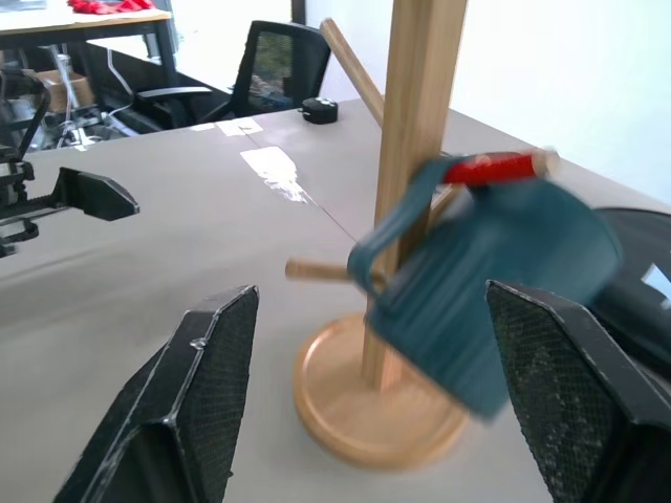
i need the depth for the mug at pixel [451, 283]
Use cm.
I'd estimate 16.1 cm.
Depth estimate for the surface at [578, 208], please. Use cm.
It's roughly 16.0 cm from the lens.
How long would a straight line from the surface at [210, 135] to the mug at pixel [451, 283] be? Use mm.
Close to 600 mm.
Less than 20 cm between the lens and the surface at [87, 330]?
No.
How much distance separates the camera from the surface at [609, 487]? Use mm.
That's 62 mm.
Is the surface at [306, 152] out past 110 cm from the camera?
No.
